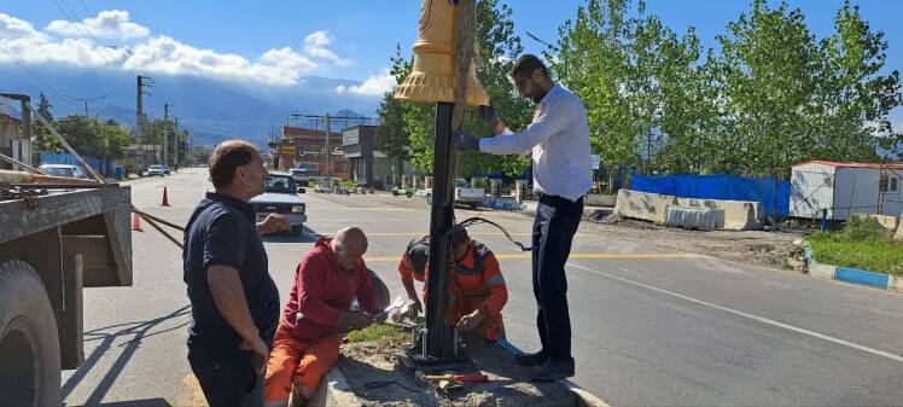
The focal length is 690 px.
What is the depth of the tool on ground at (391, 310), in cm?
500.0
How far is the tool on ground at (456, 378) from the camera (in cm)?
393.6
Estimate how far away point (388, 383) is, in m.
3.943
